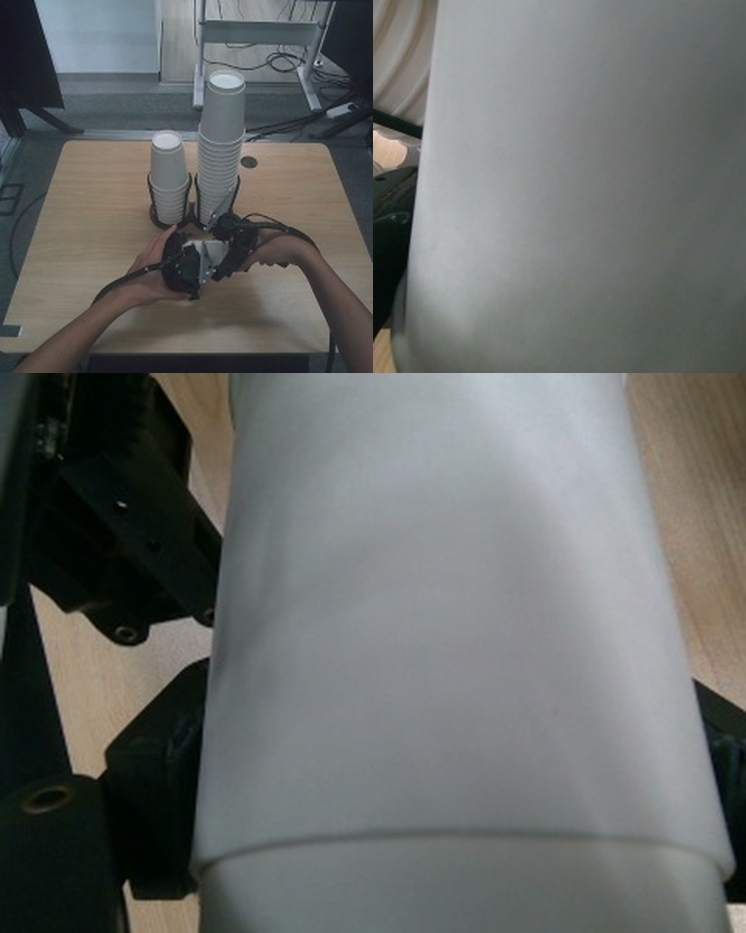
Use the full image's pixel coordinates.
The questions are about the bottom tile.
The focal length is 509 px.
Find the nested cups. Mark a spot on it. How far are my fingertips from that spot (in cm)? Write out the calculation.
Where the fingertips would meet: at (421, 681), depth ≈ 11.2 cm
Nested cups: at (449, 663), depth ≈ 5.5 cm
Ahead = object depth − fingertip depth = 5.5 − 11.2 = -5.7 cm
Right of the fingertips ≈ -0.2 cm
Down from the fingertips ≈ -0.5 cm
Straight-line distance = √(ahead² + right² + down²) = √((-5.7)² + (-0.2)² + (-0.5)²) = 5.7 cm
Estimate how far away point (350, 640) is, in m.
0.057
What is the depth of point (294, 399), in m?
0.069
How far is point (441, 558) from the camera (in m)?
0.058
